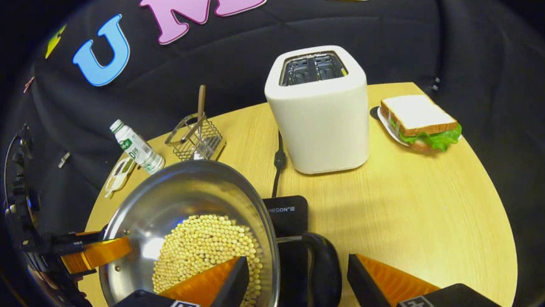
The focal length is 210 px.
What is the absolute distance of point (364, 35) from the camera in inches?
19.92

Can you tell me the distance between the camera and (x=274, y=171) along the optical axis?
0.36 m

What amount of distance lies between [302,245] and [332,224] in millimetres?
66

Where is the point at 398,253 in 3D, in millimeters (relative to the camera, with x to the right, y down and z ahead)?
(152, 137, 179)

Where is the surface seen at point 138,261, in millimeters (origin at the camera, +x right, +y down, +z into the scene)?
(-217, 176, 212)

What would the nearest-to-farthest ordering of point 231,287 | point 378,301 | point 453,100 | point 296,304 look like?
point 378,301
point 231,287
point 296,304
point 453,100

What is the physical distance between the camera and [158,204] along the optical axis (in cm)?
25.5

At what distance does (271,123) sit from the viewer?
1.539ft

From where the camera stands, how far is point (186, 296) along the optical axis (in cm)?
7.6

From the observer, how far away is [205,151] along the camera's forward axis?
0.42 metres

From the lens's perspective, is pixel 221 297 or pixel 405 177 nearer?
pixel 221 297

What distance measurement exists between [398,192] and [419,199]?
1.37 inches

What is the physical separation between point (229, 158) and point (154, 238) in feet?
0.80

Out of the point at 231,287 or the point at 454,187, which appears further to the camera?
the point at 454,187

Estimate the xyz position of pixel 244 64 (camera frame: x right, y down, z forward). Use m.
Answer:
(-0.100, -0.342, 0.611)

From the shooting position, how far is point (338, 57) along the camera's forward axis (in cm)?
28.4

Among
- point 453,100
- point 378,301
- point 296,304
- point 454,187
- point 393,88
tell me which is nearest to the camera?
point 378,301

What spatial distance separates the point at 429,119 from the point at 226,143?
17.05 inches

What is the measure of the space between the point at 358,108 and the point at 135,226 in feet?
1.20

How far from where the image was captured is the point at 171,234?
258 mm

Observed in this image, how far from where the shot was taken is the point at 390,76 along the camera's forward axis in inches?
23.86

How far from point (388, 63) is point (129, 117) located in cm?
109.0

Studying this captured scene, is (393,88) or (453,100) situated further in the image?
(453,100)
